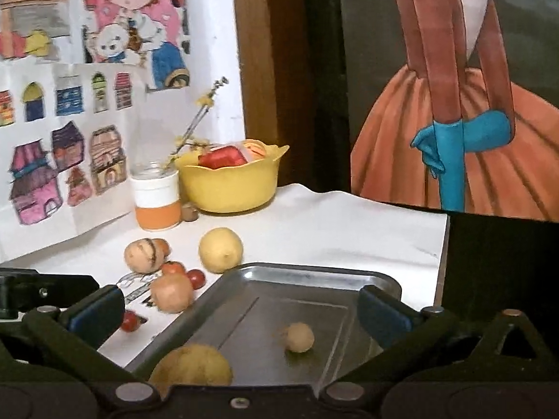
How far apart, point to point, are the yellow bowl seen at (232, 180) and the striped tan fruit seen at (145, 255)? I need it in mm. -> 205 millimeters.
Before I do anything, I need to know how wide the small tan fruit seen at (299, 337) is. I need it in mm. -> 27 millimeters.
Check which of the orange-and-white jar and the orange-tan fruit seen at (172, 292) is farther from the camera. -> The orange-and-white jar.
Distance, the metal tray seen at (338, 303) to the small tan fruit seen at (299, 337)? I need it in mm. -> 84 millimeters.
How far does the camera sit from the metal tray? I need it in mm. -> 353 millimeters.
